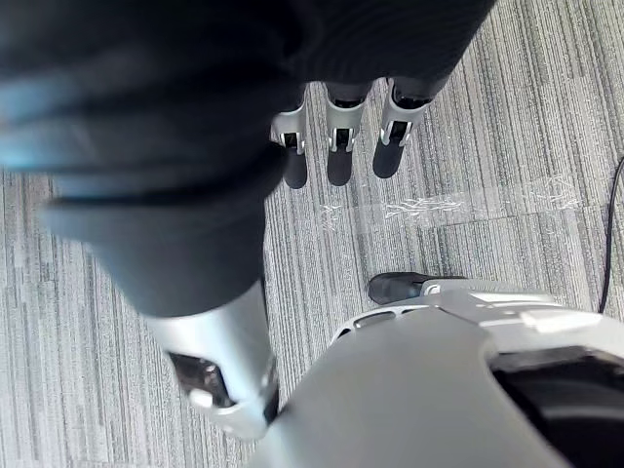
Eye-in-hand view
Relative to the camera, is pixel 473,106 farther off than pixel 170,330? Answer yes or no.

yes

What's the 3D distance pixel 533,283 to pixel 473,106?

~333mm

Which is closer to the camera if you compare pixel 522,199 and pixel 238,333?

pixel 238,333

